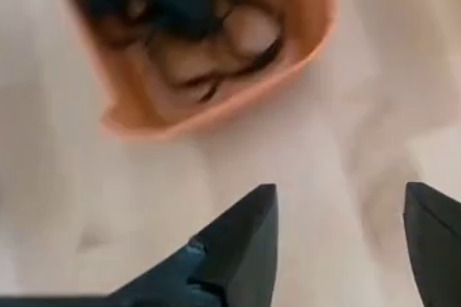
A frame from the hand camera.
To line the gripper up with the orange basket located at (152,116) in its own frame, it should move 11 cm left and 4 cm down.
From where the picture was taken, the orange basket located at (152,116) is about 30 cm away.
